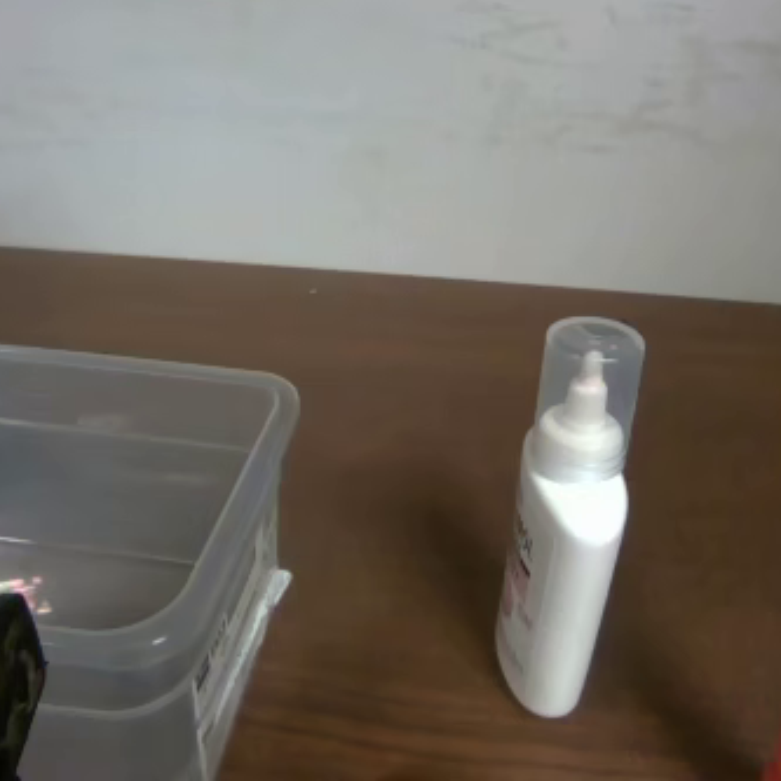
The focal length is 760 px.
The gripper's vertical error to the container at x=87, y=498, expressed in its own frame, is 11.8 cm down.
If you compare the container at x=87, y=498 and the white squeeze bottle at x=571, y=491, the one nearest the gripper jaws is the white squeeze bottle.
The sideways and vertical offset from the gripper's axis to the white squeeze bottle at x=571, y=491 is 5.0 cm to the right and 6.5 cm down.
